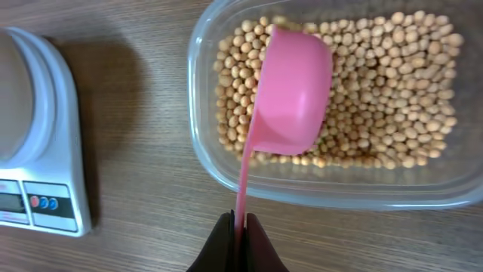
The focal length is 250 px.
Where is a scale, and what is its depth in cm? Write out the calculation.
Position in the image: (44, 206)
Edge pixels: (45, 40), (45, 231)
Apparent size = 231 - 40 = 191 px
Physical size ≈ 20.6 cm
Distance from the camera = focal length * physical size / apparent size = 250 * 20.6 / 191 = 27.0 cm
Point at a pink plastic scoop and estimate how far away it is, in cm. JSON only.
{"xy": [294, 84], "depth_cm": 11.7}
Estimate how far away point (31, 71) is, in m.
0.219
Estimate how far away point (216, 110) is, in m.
0.149
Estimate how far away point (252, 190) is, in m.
0.135
